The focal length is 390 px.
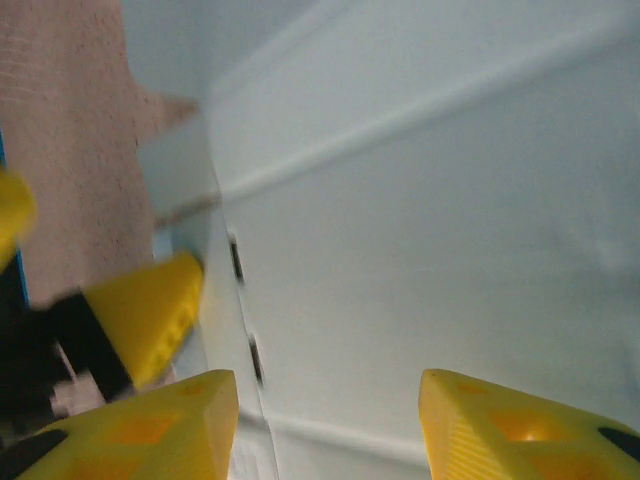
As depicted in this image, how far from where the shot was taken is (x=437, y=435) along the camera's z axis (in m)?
0.081

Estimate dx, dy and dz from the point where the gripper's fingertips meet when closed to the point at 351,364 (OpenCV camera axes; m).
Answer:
(0.009, 0.008, 0.044)

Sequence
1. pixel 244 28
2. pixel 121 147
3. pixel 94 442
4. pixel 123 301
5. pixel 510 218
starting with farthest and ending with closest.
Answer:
pixel 121 147, pixel 123 301, pixel 244 28, pixel 510 218, pixel 94 442

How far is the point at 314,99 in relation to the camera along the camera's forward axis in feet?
0.441

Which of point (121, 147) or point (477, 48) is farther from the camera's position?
point (121, 147)

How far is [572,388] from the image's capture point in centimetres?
9.1

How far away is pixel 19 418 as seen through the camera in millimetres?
158

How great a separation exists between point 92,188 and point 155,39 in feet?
0.465

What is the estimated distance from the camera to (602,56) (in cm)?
8.0

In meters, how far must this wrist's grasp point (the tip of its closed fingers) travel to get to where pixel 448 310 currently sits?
0.042

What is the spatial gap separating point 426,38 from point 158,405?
4.29 inches

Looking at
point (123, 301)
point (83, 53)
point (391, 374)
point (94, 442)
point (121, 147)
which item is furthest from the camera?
point (83, 53)

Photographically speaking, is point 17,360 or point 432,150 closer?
point 432,150

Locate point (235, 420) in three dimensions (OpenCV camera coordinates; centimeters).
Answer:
(-2.1, 4.3, 9.5)

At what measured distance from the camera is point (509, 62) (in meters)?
0.092

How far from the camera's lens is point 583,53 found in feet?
0.270

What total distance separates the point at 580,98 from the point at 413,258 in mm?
56

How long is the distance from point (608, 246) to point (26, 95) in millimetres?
499

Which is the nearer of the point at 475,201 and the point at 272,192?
the point at 475,201

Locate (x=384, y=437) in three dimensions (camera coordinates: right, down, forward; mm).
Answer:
(21, 65, 131)

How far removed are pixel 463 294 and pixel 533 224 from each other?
26mm

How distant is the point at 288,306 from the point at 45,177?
0.354m

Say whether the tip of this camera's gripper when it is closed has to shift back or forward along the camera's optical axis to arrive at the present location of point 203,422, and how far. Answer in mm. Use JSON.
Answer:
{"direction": "back", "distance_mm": 21}

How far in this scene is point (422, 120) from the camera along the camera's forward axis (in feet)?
0.356

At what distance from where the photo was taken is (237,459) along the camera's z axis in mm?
197

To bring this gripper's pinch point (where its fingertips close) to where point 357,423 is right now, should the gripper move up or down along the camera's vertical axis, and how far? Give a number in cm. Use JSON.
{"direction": "down", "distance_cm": 2.9}

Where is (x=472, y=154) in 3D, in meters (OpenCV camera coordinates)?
(0.039, -0.023, 0.100)
